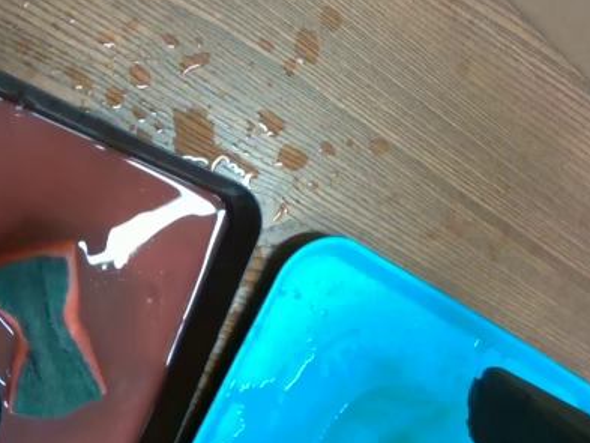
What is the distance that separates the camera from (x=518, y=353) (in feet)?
1.54

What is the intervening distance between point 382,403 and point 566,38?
0.35m

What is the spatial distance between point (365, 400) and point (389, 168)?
0.18 m

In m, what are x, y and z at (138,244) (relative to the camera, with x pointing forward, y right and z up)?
(0.295, -0.098, -0.014)

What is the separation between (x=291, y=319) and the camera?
0.36 m

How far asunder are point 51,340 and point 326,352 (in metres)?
0.20

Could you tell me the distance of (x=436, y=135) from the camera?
0.41 m

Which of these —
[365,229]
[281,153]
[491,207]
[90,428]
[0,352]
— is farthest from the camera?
[491,207]

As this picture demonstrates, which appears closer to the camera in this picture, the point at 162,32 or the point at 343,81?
the point at 162,32

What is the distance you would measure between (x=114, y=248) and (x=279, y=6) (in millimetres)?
197

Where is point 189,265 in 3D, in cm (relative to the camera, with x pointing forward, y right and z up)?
(31.3, -6.9, -2.8)

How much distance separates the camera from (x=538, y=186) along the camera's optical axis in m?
0.47

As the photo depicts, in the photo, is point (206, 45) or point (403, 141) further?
point (403, 141)

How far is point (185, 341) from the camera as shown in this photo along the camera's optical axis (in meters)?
0.31

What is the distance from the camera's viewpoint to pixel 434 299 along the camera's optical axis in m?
0.41

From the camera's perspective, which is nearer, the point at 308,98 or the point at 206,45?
the point at 206,45

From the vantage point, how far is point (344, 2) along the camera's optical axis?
35.7 centimetres

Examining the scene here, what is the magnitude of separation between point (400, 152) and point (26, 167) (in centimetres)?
27.0

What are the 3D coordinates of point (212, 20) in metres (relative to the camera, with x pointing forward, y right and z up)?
(0.311, -0.054, 0.131)

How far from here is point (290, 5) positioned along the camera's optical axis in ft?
1.10

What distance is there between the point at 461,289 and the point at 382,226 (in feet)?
0.34

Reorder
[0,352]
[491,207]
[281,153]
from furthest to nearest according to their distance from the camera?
[491,207] → [281,153] → [0,352]

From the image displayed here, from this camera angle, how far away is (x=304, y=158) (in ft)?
1.16
